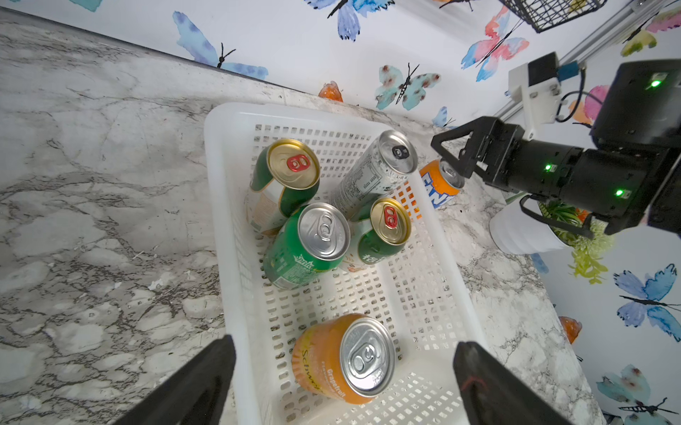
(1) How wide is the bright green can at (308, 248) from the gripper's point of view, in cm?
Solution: That'd be about 6 cm.
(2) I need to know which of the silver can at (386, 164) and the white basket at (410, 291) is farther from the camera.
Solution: The white basket sits farther back.
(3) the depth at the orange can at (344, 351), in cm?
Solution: Maybe 19 cm.
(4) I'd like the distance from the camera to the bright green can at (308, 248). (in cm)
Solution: Roughly 21 cm from the viewpoint.
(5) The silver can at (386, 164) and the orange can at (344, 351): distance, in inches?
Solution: It's about 7 in.
